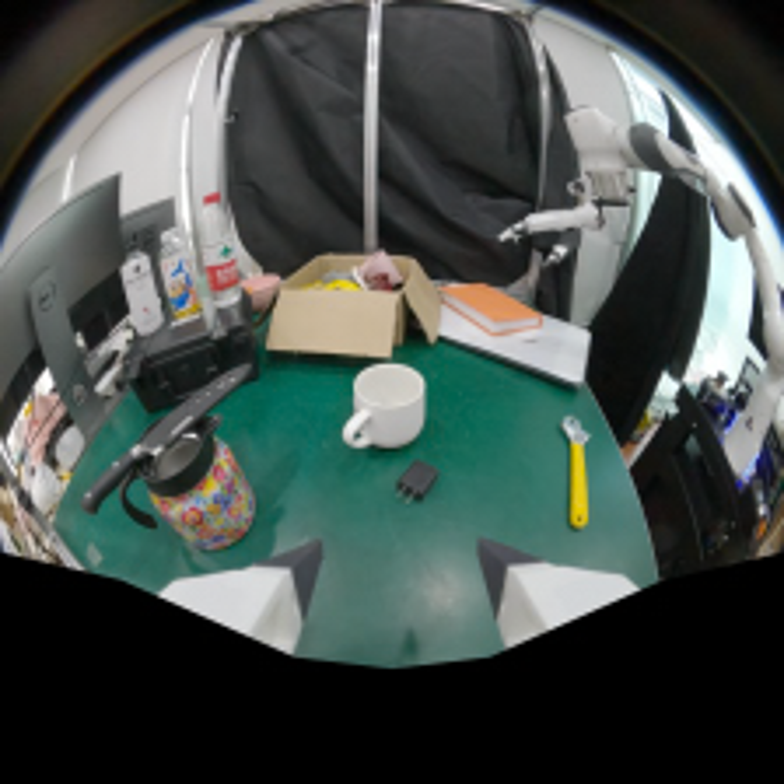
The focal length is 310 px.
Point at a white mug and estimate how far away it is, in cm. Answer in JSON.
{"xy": [386, 407], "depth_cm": 34.8}
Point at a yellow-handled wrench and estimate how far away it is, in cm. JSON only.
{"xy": [575, 474], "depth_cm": 35.4}
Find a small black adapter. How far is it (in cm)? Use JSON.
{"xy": [418, 481], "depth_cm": 34.2}
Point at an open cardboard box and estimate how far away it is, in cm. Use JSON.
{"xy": [351, 306], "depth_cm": 52.5}
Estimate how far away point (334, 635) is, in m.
0.219
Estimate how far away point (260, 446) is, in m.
0.406
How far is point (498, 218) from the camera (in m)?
0.742
